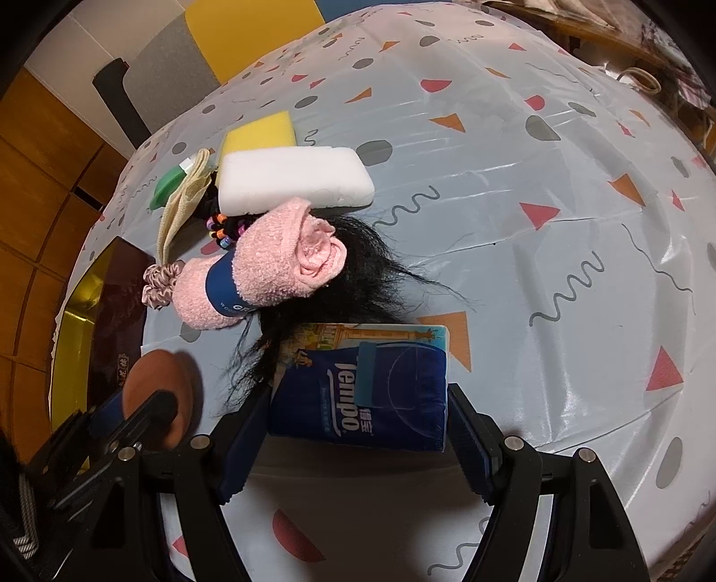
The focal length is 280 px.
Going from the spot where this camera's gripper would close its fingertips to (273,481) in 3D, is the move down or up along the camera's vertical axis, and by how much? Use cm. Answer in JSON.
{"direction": "down", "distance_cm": 5.8}

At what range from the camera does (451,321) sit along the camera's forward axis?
0.134 metres

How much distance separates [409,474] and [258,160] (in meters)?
0.199

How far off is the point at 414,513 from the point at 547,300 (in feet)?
0.415

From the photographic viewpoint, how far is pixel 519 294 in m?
0.126

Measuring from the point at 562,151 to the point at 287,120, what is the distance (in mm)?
239

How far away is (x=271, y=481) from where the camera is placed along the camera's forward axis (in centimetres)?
12.9

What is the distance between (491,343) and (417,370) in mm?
48

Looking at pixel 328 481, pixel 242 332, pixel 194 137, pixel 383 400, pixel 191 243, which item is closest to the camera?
pixel 383 400

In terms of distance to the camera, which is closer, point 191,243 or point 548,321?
point 548,321

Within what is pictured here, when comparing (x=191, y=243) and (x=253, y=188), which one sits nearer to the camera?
(x=253, y=188)

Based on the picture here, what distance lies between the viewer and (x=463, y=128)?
0.174 meters

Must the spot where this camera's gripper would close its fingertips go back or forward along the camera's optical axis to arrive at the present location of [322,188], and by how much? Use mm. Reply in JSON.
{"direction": "forward", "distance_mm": 23}

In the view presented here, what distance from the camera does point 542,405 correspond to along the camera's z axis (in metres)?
0.104

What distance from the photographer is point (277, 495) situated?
0.125 metres

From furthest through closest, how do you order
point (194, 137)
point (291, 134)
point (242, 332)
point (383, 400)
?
1. point (194, 137)
2. point (291, 134)
3. point (242, 332)
4. point (383, 400)

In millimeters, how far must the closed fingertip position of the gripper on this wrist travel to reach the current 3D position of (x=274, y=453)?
63

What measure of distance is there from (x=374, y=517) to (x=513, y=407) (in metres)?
0.086

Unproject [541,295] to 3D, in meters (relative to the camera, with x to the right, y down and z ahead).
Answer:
(0.097, -0.009, 0.121)

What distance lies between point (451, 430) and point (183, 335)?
20.1 cm

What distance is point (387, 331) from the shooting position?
0.114m

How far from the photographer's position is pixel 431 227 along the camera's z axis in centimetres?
15.6

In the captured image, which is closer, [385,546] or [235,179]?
[385,546]

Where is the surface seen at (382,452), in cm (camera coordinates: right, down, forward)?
(1.3, 6.7, 12.0)

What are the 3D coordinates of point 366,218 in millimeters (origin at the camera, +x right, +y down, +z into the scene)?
(6, -61, 172)

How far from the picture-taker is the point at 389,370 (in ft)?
0.345

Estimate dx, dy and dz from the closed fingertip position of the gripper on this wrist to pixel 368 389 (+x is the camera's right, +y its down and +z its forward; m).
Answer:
(0.004, -0.007, -0.027)
